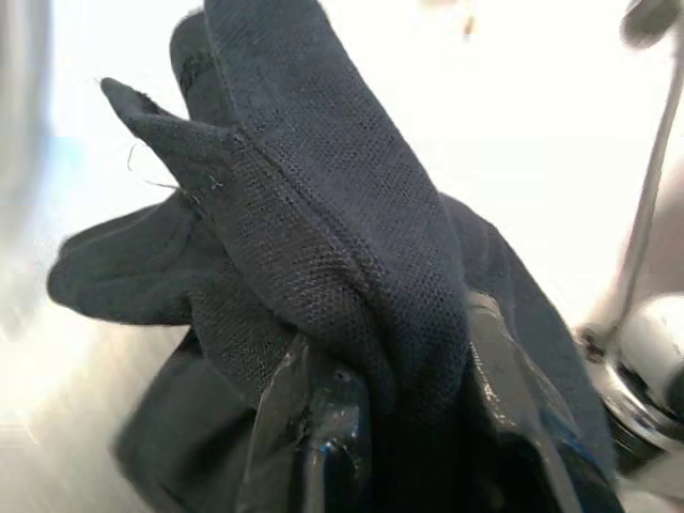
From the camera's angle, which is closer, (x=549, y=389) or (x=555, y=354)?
(x=549, y=389)

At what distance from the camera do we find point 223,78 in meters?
0.082

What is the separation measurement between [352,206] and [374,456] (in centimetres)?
4.0

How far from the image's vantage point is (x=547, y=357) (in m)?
0.114

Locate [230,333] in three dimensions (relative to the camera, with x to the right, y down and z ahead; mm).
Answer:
(-26, 18, 99)

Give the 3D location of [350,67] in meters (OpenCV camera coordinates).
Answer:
(0.001, -0.037, 0.085)

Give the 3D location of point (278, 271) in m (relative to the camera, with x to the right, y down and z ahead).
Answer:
(-0.011, 0.003, 0.068)

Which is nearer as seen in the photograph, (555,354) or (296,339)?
(296,339)

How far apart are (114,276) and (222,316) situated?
0.199 ft

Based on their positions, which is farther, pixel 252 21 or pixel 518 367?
pixel 252 21

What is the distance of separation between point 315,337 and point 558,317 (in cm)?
9.4

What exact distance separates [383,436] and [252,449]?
0.81 inches

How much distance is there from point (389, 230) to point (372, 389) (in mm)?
24

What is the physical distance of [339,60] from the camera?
0.086m

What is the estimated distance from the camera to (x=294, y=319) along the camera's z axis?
2.60 inches

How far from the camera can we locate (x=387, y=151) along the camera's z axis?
7.8 centimetres

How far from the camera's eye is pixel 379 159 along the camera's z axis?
77mm

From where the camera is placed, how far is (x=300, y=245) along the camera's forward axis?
2.61 inches

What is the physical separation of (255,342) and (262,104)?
0.049 m

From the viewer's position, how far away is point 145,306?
11.8cm

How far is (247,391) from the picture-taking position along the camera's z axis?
9.6 centimetres
